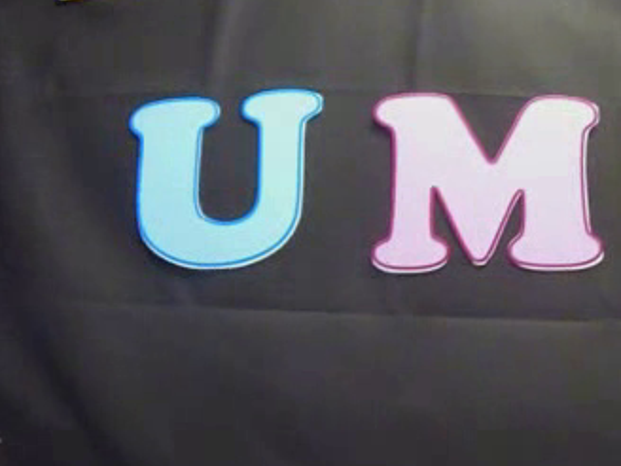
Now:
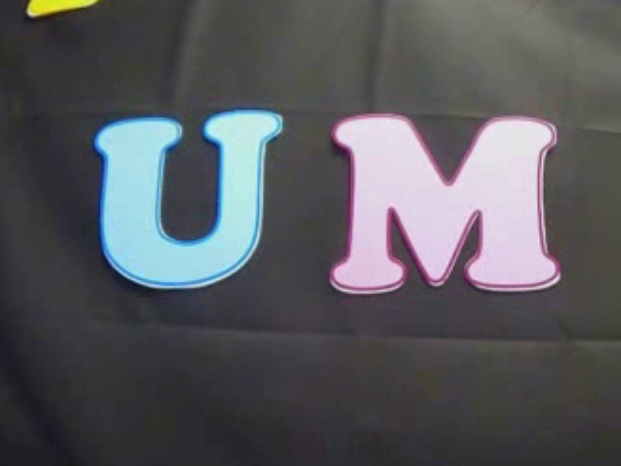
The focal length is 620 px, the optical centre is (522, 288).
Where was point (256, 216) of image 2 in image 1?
[297, 196]
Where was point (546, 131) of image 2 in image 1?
[588, 111]
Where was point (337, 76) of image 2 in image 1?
[378, 56]
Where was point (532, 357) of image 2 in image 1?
[576, 337]
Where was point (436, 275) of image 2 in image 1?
[479, 254]
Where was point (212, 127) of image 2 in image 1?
[251, 107]
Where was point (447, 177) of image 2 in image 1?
[490, 155]
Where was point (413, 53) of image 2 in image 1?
[453, 33]
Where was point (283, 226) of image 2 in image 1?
[324, 205]
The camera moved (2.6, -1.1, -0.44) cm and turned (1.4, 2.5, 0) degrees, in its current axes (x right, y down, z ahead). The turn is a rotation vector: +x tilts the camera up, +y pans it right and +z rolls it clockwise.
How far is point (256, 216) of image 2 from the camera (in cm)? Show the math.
Same point in image 1: (297, 196)
Lens distortion: too large to triangulate
Depth: about 85.7 cm
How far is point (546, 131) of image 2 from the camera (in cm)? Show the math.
Same point in image 1: (588, 111)
Lens distortion: too large to triangulate
Depth: about 96.5 cm
